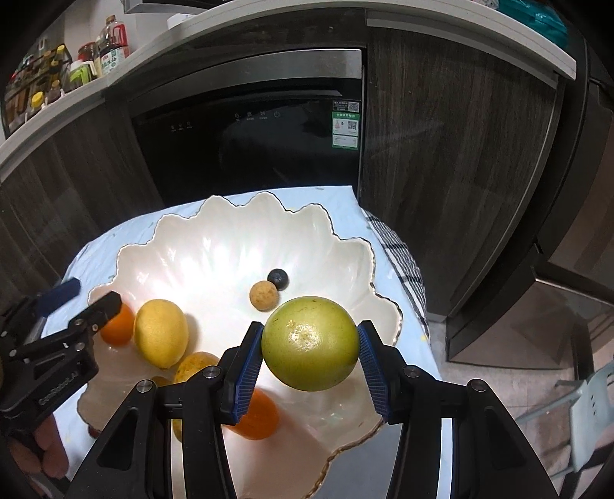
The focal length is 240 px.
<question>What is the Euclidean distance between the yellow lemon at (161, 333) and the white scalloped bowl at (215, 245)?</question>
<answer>0.117 m</answer>
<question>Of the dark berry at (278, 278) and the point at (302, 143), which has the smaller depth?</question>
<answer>the dark berry at (278, 278)</answer>
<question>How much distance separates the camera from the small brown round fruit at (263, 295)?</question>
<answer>0.206 m</answer>
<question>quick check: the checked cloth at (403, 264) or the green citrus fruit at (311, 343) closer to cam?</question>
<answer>the green citrus fruit</answer>
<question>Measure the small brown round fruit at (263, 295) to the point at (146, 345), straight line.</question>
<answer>0.115 m</answer>
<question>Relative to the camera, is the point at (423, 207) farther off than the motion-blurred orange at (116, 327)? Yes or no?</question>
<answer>yes</answer>
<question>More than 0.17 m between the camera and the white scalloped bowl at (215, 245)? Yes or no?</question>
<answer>yes</answer>
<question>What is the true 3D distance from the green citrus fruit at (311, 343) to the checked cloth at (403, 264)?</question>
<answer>0.194 m</answer>
